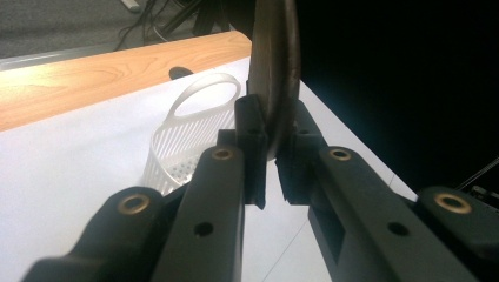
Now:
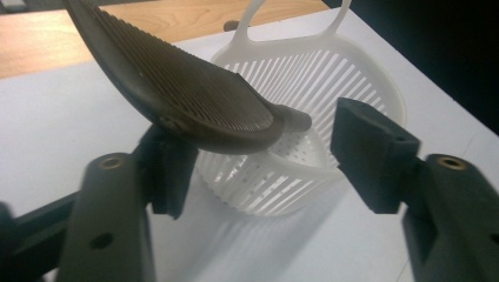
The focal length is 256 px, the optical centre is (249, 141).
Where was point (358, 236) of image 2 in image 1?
[259, 230]
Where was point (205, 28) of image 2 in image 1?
[153, 75]
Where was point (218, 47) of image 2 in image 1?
[163, 94]
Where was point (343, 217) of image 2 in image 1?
[249, 218]
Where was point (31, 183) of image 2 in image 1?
[29, 208]
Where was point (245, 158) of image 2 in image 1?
[173, 188]
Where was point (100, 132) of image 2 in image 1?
[76, 168]
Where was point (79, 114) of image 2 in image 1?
[59, 156]
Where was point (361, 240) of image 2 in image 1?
[261, 232]
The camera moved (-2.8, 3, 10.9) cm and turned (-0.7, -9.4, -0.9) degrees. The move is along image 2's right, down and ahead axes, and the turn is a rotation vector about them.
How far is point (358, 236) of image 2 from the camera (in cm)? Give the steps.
In image 1: (259, 230)
Lens distortion: small
With the camera's turn undone = (259, 230) rotated by (0.7, 9.4, 0.9) degrees = (300, 229)
Shift in x = 300 - 358 = -58 px
Pixels from centre = 300 - 249 = 51 px
Depth = (focal length × move right - pixels from centre × move ahead) / shift = (256 × (-2.8) - 51 × 10.9) / (-58) = (-716.8 - 555.9) / (-58) = -1272.7 / (-58) = 21.9 cm
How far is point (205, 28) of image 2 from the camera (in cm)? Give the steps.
In image 1: (153, 75)
Lens distortion: small
With the camera's turn undone = (153, 75) rotated by (0.7, 9.4, 0.9) degrees = (199, 74)
Shift in y = 74 - 28 = 46 px
Pixels from centre = 74 - 141 = -67 px
Depth = (focal length × move down - pixels from centre × move ahead) / shift = (256 × 3 - (-67) × 10.9) / 46 = (768 - (-730.3)) / 46 = 1498.3 / 46 = 32.6 cm
